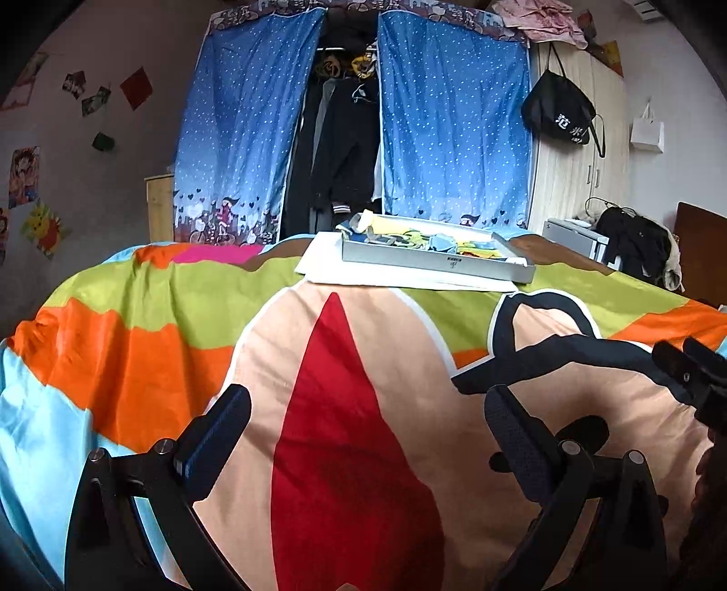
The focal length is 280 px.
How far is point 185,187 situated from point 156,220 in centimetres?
47.5

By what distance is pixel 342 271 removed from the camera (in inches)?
16.68

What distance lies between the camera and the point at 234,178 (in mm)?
1028

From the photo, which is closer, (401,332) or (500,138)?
(401,332)

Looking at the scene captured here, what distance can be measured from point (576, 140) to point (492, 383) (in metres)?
1.179

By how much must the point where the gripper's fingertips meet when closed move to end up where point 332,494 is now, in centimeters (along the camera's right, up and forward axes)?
(-2.3, -10.3, 4.0)

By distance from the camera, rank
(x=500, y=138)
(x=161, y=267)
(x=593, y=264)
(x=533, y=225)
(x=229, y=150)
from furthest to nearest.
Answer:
(x=533, y=225) → (x=229, y=150) → (x=500, y=138) → (x=593, y=264) → (x=161, y=267)

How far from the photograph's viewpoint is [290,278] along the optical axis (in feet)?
1.335

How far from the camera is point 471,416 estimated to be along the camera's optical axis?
27.1 centimetres

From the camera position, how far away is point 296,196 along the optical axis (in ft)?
3.523

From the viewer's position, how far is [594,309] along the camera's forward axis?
0.391 metres

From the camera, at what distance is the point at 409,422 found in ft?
0.927

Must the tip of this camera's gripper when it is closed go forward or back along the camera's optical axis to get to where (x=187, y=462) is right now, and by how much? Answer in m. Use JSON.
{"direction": "back", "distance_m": 0.072}

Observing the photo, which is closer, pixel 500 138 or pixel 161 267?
pixel 161 267

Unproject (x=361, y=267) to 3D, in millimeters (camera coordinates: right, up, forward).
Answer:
(-6, 60, 436)

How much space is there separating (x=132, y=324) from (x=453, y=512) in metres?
0.476

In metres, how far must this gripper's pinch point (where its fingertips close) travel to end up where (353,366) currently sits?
0.202

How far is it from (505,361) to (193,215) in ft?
4.461

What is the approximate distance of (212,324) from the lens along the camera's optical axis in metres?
0.340

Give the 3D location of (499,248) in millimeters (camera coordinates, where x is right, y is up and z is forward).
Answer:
(316, 137, 595)

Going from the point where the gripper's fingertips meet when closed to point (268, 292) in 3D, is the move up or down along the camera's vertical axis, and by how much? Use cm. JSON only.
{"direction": "up", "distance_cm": 5.4}

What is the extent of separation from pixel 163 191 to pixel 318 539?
1.741 meters

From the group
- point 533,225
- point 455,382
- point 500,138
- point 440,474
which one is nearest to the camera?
point 440,474

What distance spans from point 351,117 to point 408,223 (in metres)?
0.681

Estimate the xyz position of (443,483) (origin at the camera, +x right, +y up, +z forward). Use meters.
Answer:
(0.064, -0.145, 0.189)

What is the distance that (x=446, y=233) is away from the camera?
642 millimetres

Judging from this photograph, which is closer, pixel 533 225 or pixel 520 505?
pixel 520 505
